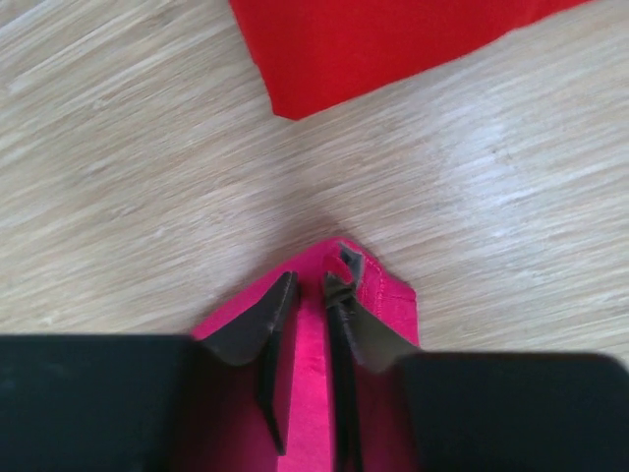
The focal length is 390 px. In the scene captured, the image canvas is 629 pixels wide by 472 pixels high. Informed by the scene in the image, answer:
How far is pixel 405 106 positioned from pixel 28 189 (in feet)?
0.60

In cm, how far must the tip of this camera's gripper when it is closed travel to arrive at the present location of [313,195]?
4.3

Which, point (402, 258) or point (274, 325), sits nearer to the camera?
point (274, 325)

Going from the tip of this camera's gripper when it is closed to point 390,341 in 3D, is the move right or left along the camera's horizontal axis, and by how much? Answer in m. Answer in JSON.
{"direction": "right", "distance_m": 0.019}

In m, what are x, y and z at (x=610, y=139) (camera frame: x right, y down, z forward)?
(0.117, -0.038, 0.151)

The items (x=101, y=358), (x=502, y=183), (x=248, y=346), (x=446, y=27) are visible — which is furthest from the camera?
(x=502, y=183)

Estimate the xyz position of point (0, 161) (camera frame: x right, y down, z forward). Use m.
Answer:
(-0.151, -0.035, 0.183)

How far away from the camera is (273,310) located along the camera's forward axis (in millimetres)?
103

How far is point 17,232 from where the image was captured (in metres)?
0.20

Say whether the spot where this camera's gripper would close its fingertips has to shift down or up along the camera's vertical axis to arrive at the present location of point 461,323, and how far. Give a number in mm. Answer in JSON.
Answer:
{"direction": "down", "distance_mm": 26}

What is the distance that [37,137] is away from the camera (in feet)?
0.58

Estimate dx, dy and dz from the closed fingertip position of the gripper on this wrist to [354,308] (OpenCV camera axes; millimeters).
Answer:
(13, 2, -43)

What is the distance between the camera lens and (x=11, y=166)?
18.3 centimetres

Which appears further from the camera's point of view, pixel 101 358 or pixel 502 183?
pixel 502 183

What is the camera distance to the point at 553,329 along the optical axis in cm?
18.7

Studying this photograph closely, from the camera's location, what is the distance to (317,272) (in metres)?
0.16

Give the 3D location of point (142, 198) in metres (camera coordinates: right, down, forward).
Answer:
(-0.083, -0.018, 0.183)

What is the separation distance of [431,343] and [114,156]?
0.588 ft

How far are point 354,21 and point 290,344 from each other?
0.11 metres

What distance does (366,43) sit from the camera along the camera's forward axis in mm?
136

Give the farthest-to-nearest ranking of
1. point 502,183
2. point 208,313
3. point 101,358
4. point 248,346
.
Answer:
1. point 208,313
2. point 502,183
3. point 248,346
4. point 101,358

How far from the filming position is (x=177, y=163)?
17.4 centimetres

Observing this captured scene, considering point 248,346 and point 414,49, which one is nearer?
point 248,346

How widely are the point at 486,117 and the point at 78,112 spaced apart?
17.5cm

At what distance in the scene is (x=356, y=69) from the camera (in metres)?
0.14

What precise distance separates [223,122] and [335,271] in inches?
3.13

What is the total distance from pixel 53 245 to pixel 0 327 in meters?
0.07
